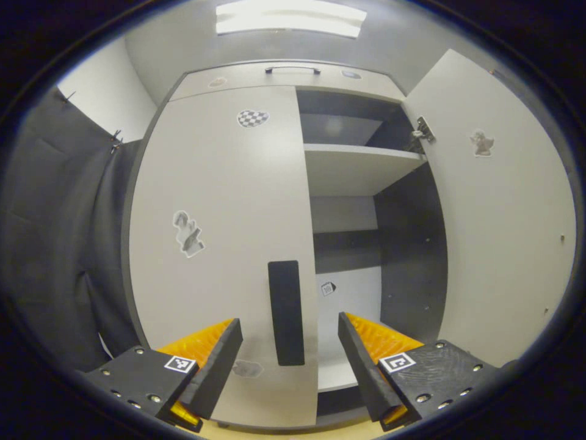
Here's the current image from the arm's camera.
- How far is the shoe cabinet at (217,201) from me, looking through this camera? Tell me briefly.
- Roughly 0.229 meters from the viewpoint.
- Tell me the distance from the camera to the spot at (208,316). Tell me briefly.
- The spot at (208,316) sits about 0.197 meters away.
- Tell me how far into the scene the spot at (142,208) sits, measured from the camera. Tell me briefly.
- It's 0.219 meters away.
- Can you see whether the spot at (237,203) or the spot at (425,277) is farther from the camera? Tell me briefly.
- Looks like the spot at (425,277).
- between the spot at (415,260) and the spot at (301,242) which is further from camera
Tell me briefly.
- The spot at (415,260) is farther.
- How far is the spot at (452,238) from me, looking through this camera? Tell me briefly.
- Looks like 0.238 meters.
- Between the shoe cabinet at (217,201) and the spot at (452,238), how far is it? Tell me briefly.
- Roughly 0.359 meters in a straight line.
